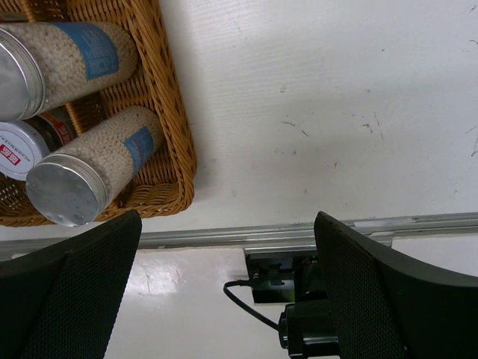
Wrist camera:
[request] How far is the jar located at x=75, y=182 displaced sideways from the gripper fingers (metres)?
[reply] left by 0.112 metres
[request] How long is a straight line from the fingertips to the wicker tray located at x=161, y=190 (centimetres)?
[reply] 23.5 centimetres
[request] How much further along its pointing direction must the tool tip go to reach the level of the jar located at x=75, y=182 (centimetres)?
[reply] 5.0 centimetres
